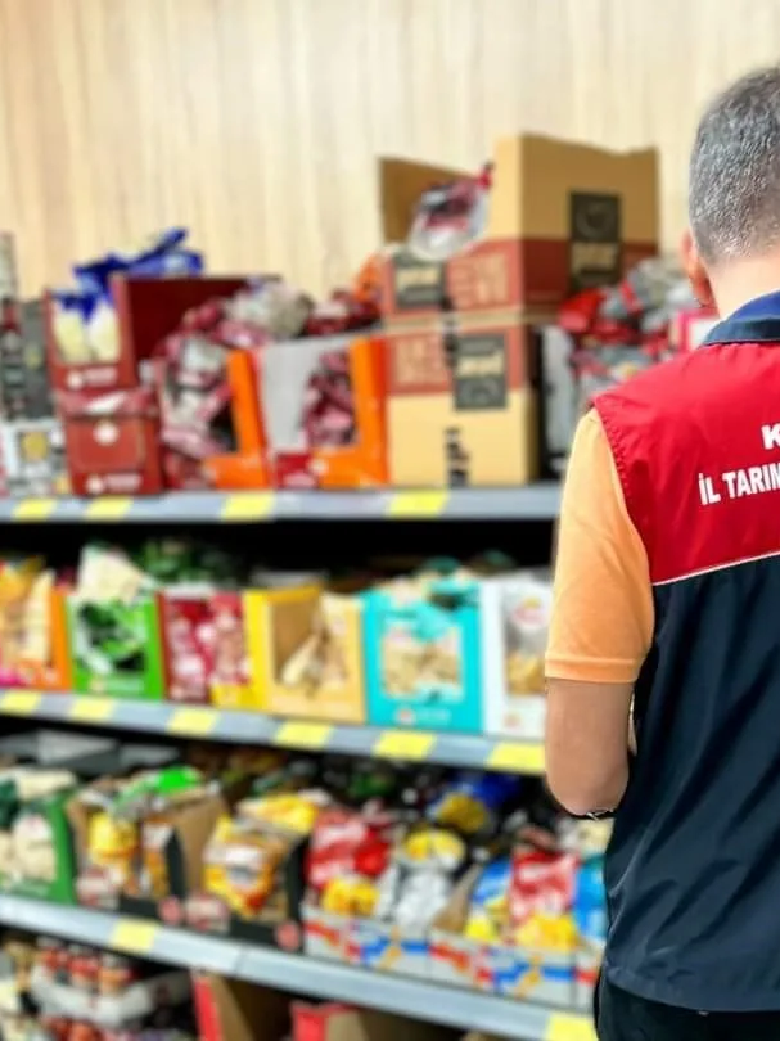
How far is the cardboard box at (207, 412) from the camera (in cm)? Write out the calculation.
Edges: (200, 334), (220, 487)
True size ≈ 32.0 cm
Apparent size = sqrt((220 - 200)^2 + (487 - 334)^2) = 154 px
Focal length ≈ 1260 px
Depth = focal length * true size / apparent size = 1260 * 32.0 / 154 = 261.8 cm
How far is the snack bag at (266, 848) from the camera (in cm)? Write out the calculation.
Edges: (294, 790), (247, 921)
True size ≈ 28.5 cm
Apparent size = sqrt((294 - 247)^2 + (921 - 790)^2) = 139 px
Depth = focal length * true size / apparent size = 1260 * 28.5 / 139 = 258.3 cm
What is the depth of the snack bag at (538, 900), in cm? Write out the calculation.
Edges: (542, 848), (542, 951)
True size ≈ 18.2 cm
Apparent size = 951 - 848 = 103 px
Depth = focal length * true size / apparent size = 1260 * 18.2 / 103 = 222.6 cm
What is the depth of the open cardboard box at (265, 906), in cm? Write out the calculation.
Edges: (187, 905), (300, 905)
True size ≈ 23.2 cm
Apparent size = 300 - 187 = 113 px
Depth = focal length * true size / apparent size = 1260 * 23.2 / 113 = 258.7 cm
